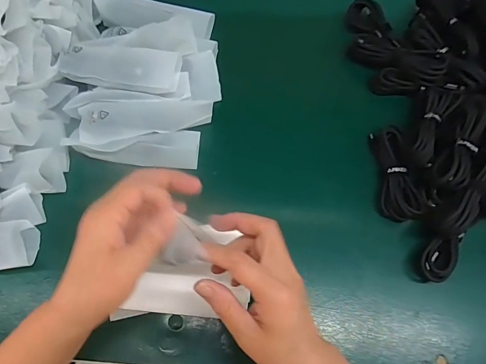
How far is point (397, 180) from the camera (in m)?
0.38
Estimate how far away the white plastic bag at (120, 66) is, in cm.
41.0
